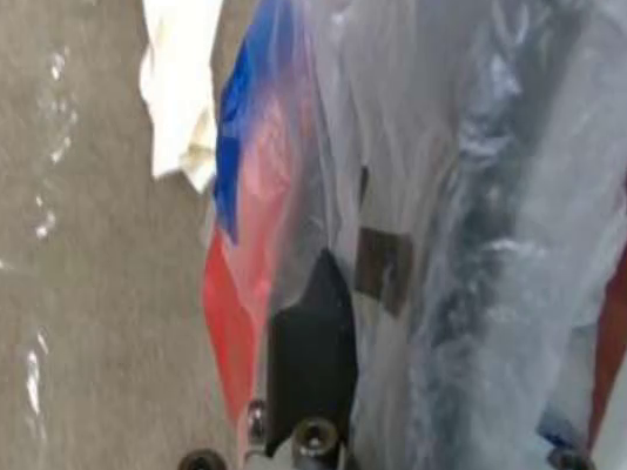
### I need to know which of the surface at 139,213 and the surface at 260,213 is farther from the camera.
surface at 139,213

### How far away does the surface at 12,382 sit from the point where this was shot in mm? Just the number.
398

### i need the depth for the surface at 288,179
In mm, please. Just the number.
137

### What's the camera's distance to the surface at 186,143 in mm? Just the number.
437

